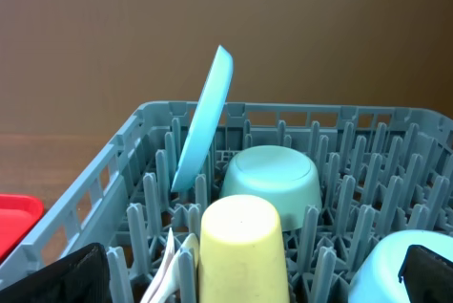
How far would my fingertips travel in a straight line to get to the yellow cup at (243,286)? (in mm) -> approximately 130 millimeters
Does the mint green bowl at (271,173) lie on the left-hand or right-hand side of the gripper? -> right
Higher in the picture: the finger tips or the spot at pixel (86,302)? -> the finger tips
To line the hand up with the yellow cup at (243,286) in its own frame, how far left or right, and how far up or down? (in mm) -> 9 millimeters to the left, 103 millimeters down
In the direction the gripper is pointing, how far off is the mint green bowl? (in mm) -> approximately 209 millimeters
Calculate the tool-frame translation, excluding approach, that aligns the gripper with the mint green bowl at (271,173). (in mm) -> 14 millimeters to the right, 89 millimeters down
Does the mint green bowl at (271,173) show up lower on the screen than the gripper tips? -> no
